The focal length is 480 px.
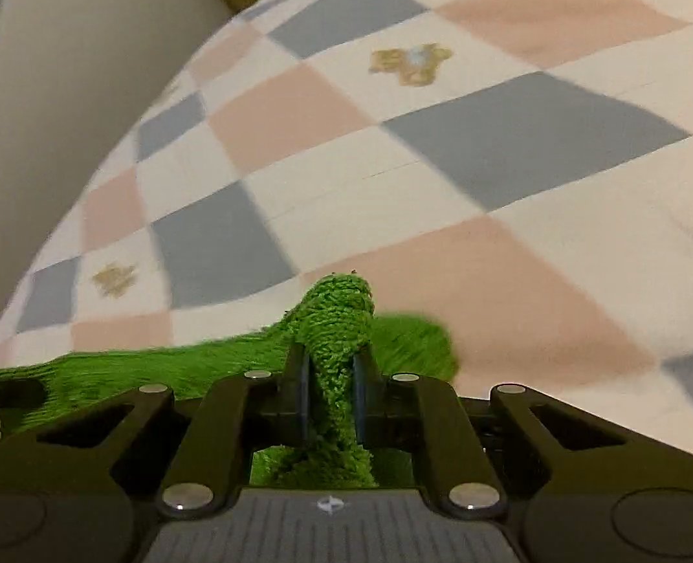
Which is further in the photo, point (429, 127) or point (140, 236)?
point (140, 236)

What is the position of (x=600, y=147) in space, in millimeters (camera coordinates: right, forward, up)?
(157, 262, 80)

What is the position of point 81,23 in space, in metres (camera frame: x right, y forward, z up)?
(-0.856, 1.226, 0.817)

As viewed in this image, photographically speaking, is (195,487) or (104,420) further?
(104,420)

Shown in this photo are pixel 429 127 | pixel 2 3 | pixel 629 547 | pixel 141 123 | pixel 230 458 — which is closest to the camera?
pixel 629 547

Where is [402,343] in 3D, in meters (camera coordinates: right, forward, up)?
(0.021, 0.186, -0.024)

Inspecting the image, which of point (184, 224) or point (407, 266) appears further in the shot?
point (184, 224)

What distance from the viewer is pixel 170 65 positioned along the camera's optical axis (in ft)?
4.869

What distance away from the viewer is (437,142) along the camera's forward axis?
13.36 inches

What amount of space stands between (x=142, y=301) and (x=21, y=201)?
1169 millimetres

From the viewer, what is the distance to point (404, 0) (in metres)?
0.428

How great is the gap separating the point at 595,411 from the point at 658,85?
0.726 feet

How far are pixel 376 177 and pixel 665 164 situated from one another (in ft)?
0.671

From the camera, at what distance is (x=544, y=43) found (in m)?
0.336

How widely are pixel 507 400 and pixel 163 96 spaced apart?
2.605ft

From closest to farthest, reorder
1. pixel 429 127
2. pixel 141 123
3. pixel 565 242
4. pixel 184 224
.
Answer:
pixel 565 242
pixel 429 127
pixel 184 224
pixel 141 123

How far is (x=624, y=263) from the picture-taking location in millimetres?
219

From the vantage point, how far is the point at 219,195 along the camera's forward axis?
0.451 metres

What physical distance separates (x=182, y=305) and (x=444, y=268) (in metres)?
0.234

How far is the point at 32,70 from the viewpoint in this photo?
3.803 ft

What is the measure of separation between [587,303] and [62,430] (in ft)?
0.743

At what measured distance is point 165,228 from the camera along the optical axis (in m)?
0.481

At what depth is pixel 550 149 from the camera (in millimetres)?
283
